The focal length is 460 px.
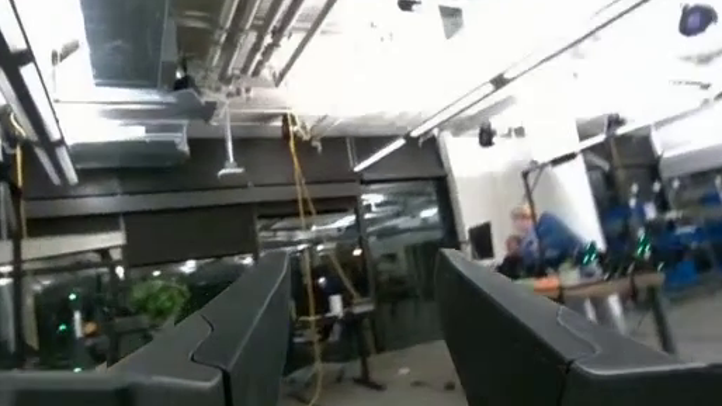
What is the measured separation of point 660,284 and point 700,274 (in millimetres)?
2399

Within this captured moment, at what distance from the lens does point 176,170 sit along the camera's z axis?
182.36 inches

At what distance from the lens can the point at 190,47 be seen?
3206 millimetres

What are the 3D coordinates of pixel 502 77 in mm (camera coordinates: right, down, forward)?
(1110, -991, 3688)

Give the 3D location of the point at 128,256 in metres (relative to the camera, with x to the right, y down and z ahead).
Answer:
(-2.281, 0.523, 4.340)

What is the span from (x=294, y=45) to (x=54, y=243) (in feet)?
9.87

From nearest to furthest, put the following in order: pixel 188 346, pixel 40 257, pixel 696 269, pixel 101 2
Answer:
pixel 188 346 → pixel 101 2 → pixel 40 257 → pixel 696 269

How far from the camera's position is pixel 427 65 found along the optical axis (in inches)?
157.21

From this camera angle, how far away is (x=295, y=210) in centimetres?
497.5

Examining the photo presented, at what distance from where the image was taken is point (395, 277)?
5.21 metres

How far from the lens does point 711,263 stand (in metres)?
4.94

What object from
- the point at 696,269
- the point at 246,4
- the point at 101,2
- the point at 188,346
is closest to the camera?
the point at 188,346

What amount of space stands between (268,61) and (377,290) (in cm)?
275.9

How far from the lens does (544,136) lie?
4952 mm

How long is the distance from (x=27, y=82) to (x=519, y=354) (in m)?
2.74

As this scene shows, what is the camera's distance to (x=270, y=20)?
3057 mm

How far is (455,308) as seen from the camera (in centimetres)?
9.5

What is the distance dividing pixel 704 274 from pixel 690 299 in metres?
0.38

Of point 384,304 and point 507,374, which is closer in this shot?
point 507,374

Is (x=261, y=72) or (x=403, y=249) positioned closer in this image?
(x=261, y=72)

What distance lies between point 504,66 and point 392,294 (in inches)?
104.22

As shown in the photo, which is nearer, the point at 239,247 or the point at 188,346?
the point at 188,346

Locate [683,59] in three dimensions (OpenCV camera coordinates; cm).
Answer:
(301.3, -134.4, 444.9)
